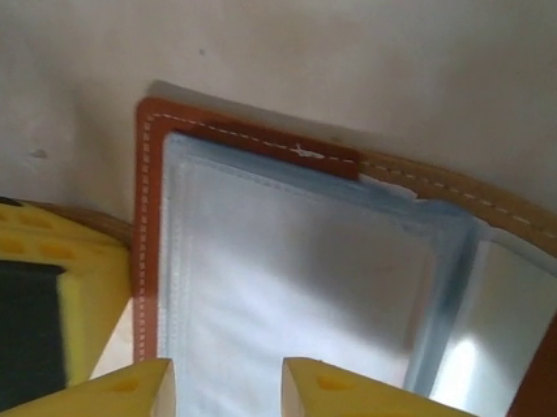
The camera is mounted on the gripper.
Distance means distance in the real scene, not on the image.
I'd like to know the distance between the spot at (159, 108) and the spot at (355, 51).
2.0 inches
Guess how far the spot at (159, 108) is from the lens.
4.9 inches
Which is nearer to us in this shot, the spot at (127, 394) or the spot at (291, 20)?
the spot at (127, 394)
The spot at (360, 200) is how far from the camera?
4.0 inches
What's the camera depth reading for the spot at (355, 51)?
4.0 inches
